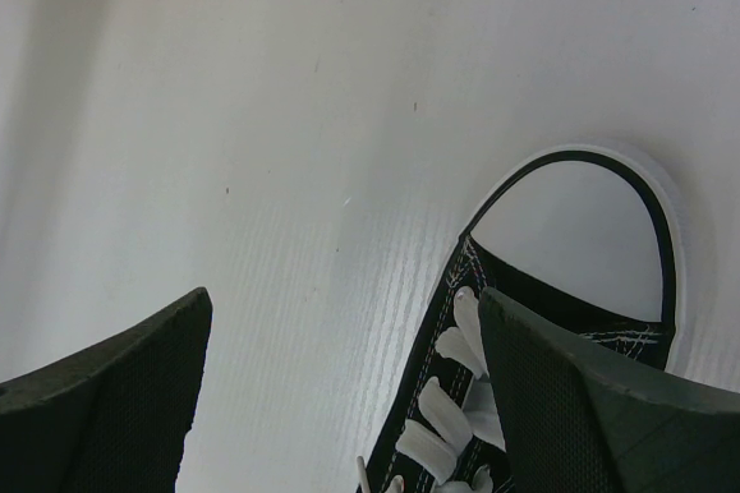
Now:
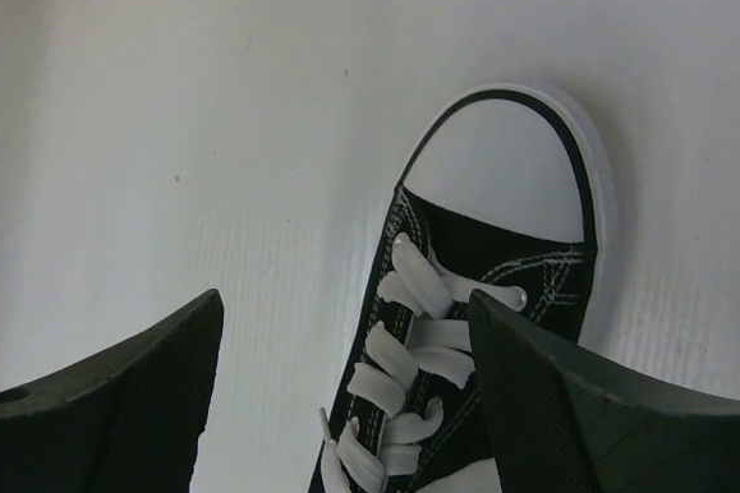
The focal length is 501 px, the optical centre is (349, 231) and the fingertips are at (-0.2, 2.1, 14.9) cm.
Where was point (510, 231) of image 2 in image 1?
[584, 302]
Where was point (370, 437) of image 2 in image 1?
out of view
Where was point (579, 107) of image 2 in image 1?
[668, 178]
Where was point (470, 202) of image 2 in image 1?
[544, 265]
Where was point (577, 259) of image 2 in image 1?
[651, 340]
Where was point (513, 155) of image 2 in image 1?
[594, 221]
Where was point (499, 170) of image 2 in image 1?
[577, 235]
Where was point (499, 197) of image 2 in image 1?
[575, 264]
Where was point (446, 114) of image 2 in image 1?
[525, 169]
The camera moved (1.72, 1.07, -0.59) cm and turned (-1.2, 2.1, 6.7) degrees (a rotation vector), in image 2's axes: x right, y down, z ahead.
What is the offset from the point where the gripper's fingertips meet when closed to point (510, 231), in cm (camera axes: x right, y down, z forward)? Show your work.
Match in image 1: (584, 302)
Lens distortion: small
Without the rotation = (584, 302) rotated by (1.2, -2.1, -6.7) degrees = (567, 264)
Parallax in x = 567 - 510 = 57 px
Pixels from centre = 567 - 349 = 218 px
Depth = (focal length × move right - pixels from centre × move ahead) / parallax = (501 × 1.72 - 218 × (-0.59)) / 57 = (861.72 - (-128.62)) / 57 = 990.34 / 57 = 17.4 cm
Right of the camera = (x - centre x) × depth / focal length = (510 - 349) × 17.4 / 501 = 5.6 cm
Down from the camera = (y - centre y) × depth / focal length = (231 - 231) × 17.4 / 501 = 0.0 cm
From the fingertips = (right, down, depth) - fingertips = (5.6, 0.0, 17.4) - (-0.2, 2.1, 14.9) = (5.8, -2.1, 2.5) cm
If I closed now, would that point be between the fingertips? no
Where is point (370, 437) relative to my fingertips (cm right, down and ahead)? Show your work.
Match in image 1: out of view, so can't triangulate
Depth by eye ≈ 15.7 cm
Right of the camera = (x - centre x) × depth / focal length = (370 - 349) × 15.7 / 501 = 0.7 cm
Down from the camera = (y - centre y) × depth / focal length = (437 - 231) × 15.7 / 501 = 6.5 cm
From the fingertips = (right, down, depth) - fingertips = (0.7, 6.5, 15.7) - (-0.2, 2.1, 14.9) = (0.9, 4.4, 0.8) cm
If I closed now, would that point be between the fingertips? no
